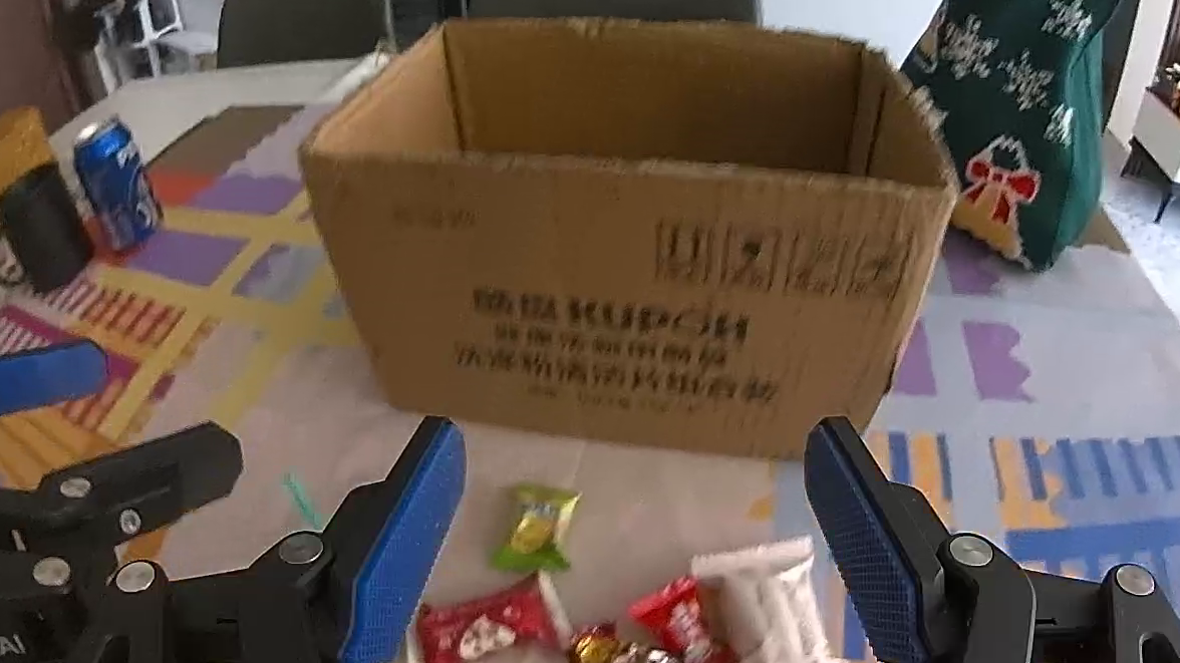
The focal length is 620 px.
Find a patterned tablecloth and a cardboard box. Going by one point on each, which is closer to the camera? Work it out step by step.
Patterned tablecloth: pixel (1078, 468), depth ≈ 24.5 cm
Cardboard box: pixel (626, 290), depth ≈ 21.2 cm
Compare the depths: 21.2 < 24.5
Closer to the camera: cardboard box
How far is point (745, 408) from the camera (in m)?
0.245
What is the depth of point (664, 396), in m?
0.247
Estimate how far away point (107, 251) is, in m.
0.415
